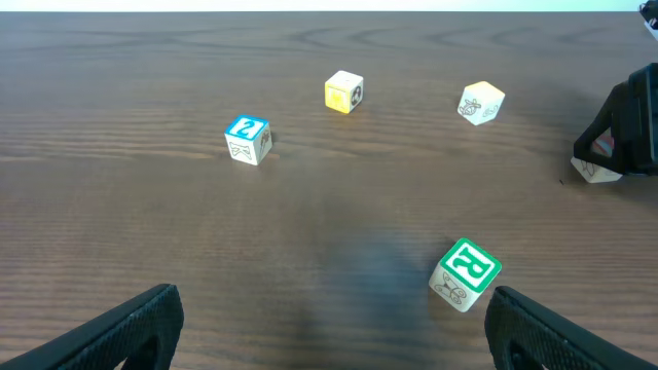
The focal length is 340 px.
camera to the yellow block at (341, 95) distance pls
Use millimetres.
344

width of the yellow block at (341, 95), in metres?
0.043

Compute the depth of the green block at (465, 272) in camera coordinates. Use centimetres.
20.3

